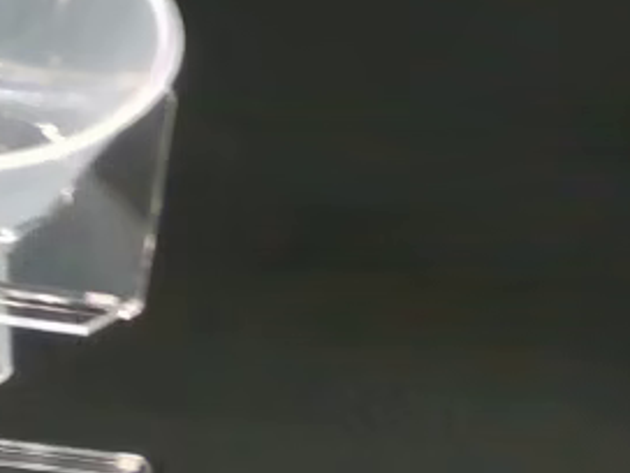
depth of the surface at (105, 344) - 53.0 cm
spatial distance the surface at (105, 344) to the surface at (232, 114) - 14.3 cm
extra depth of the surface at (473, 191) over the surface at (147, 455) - 11.9 cm
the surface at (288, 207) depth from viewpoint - 59.4 cm
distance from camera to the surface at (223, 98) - 63.5 cm
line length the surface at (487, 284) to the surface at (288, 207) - 8.9 cm
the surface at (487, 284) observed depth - 57.9 cm
